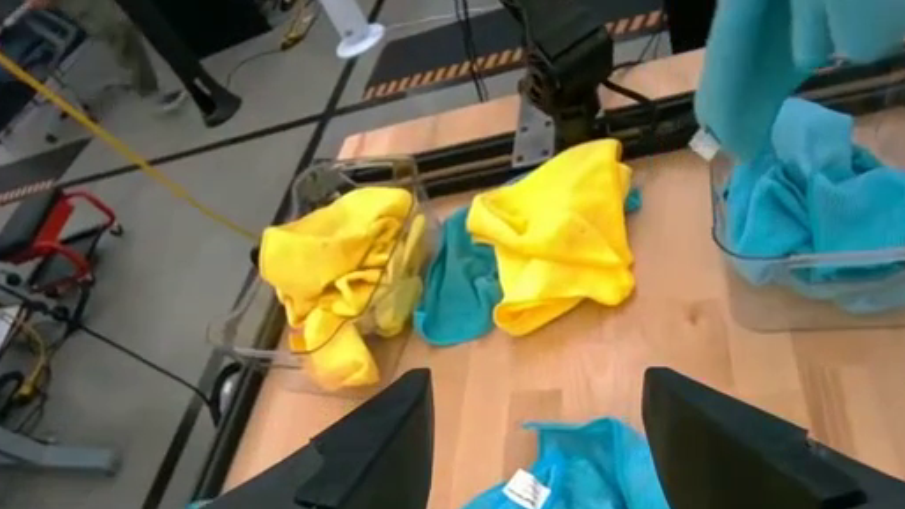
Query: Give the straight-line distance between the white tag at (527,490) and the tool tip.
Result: 30.0 cm
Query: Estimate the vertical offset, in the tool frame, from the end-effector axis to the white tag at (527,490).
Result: down 19.6 cm
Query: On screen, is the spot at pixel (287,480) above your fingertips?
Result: no
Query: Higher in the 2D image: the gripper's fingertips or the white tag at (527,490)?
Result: the gripper's fingertips
